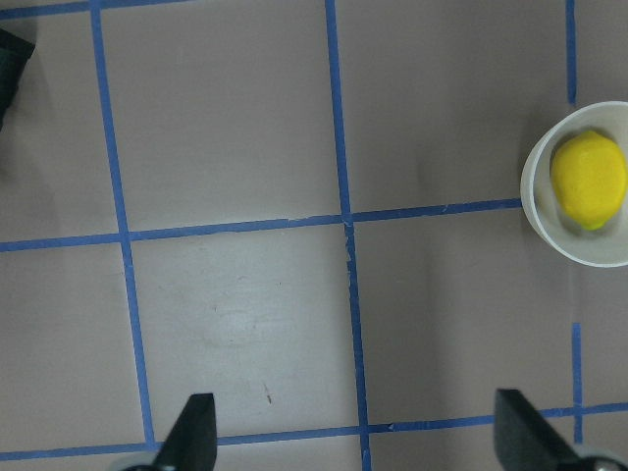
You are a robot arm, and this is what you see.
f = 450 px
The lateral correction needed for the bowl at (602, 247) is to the right.
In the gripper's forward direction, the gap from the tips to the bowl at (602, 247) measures 0.298 meters.
